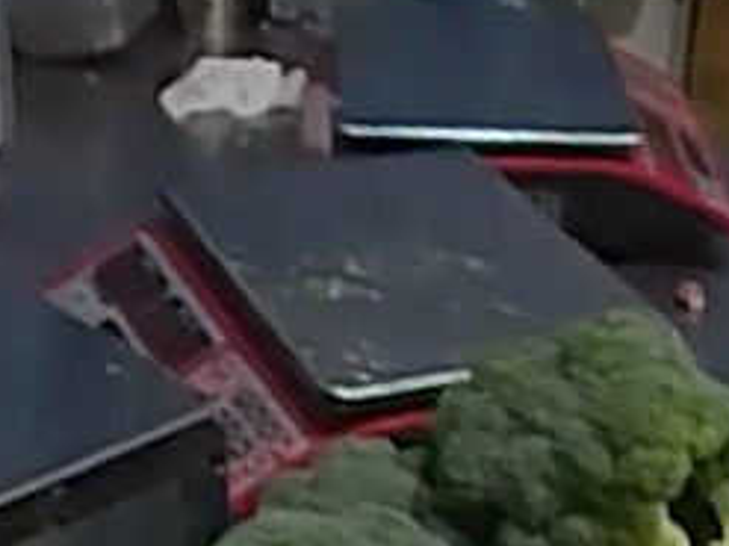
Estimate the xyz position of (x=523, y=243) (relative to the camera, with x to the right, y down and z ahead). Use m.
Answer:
(0.095, -0.018, 1.171)

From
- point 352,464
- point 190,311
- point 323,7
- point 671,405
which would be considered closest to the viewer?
point 671,405

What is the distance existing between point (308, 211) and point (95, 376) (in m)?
0.333

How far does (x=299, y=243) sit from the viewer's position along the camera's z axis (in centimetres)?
115.3

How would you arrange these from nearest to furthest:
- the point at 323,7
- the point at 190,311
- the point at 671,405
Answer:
the point at 671,405 → the point at 190,311 → the point at 323,7

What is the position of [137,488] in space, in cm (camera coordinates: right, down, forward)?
(-10.0, 9.5, 88.3)

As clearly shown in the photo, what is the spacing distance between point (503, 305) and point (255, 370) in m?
0.139

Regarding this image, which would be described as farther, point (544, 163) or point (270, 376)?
point (544, 163)

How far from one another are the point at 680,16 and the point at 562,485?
1821 mm

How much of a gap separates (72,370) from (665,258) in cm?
56.2

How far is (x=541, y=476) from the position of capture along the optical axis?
0.797 metres

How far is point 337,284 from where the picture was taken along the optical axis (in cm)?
111.0

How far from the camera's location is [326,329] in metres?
1.064

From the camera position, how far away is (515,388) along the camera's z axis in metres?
0.826

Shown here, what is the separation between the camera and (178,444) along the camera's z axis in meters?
0.882

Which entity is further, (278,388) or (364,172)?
(364,172)

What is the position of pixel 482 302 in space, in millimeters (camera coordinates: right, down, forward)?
(65, 16, 1075)

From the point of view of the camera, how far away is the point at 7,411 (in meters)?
0.912

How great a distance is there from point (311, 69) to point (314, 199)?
1.319 feet

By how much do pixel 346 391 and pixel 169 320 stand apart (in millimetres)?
191

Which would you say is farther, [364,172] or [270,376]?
[364,172]

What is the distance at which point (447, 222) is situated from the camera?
1214 millimetres

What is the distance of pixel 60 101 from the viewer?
163.8cm
